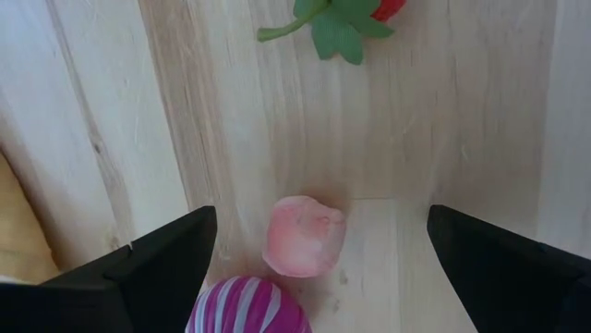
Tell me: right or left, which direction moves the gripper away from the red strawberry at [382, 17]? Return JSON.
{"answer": "left"}
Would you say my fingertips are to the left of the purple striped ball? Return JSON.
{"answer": false}
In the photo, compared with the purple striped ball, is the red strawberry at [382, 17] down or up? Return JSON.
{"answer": "up"}
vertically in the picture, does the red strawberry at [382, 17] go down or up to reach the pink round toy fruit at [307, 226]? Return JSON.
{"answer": "down"}
